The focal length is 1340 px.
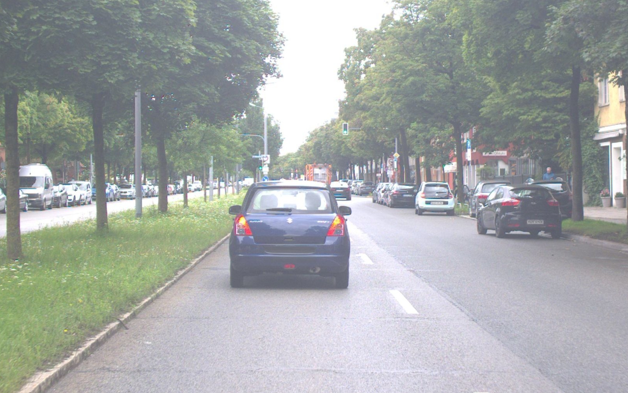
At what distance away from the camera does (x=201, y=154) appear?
49593 mm

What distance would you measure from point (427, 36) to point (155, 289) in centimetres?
5365

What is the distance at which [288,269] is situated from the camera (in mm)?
17598

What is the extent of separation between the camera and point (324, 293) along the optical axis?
17743 millimetres

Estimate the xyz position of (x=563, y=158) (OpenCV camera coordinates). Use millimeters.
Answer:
(14192, -2114, 75820)

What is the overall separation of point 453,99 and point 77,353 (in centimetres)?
5750

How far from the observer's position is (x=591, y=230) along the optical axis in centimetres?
3591

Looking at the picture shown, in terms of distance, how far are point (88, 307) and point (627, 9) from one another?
1607 centimetres

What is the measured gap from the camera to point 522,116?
6798 cm

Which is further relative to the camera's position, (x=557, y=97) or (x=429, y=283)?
(x=557, y=97)

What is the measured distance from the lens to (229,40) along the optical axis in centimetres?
2736

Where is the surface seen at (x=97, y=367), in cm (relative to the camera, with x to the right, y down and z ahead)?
(-174, 136, 1073)

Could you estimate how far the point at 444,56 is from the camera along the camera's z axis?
66914 millimetres

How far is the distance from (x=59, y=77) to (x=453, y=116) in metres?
49.7

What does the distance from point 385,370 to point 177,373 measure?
5.44 feet

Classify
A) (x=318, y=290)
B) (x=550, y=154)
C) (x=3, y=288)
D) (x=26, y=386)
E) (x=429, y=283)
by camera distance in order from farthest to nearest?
(x=550, y=154)
(x=429, y=283)
(x=318, y=290)
(x=3, y=288)
(x=26, y=386)

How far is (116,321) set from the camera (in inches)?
500

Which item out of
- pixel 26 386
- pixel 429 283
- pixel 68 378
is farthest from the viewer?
pixel 429 283

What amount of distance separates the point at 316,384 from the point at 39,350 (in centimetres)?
214

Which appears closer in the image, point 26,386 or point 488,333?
point 26,386

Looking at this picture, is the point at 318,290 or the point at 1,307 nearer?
the point at 1,307

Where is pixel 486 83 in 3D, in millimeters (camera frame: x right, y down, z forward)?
(9438, -6149, 72835)

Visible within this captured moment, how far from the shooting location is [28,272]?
1763 centimetres
